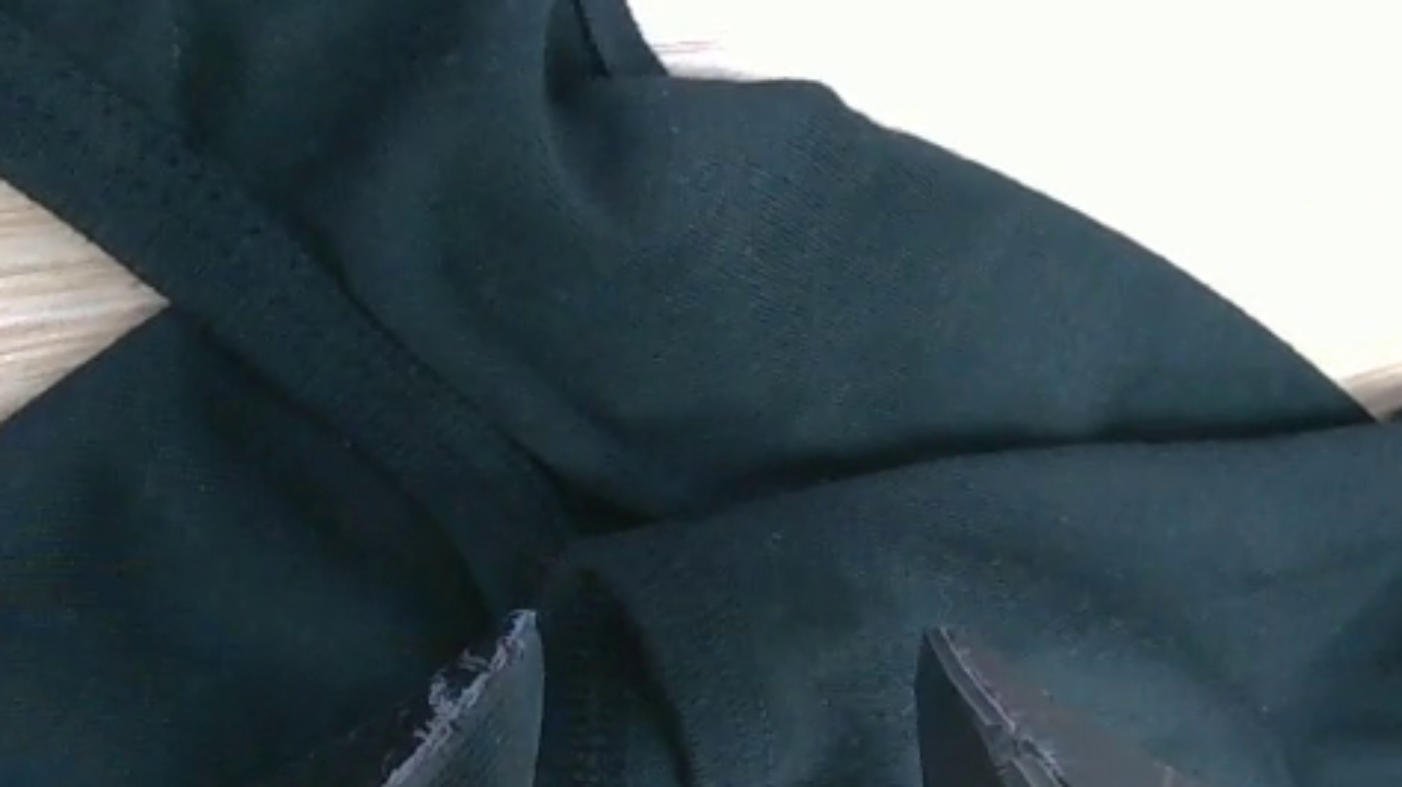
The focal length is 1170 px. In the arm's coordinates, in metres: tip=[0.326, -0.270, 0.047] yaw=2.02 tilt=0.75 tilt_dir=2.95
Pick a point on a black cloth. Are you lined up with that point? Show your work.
Black cloth: at (711, 374)
Where the gripper would land if lowered vertically: (704, 618)
Offset right in the image ~ 0.005 m
Offset up in the image ~ 0.032 m
Image right, in the arm's axes = (cos(yaw), sin(yaw)) = (cos(2.02), sin(2.02)) = (-0.434, 0.901)
Image up, in the arm's axes = (-sin(yaw), cos(yaw)) = (-0.901, -0.434)
Move = offset right * image right + offset up * image up = 0.005 * (-0.434, 0.901) + 0.032 * (-0.901, -0.434) = (-0.031, -0.009) m
Target = tip + move = (0.326, -0.270) + (-0.031, -0.009) = (0.295, -0.279) m
Length of the move = sqrt((-0.031)**2 + (-0.009)**2) = 0.032 m
Lined up (within 0.02 m)? 0.032 >= 0.02, so no
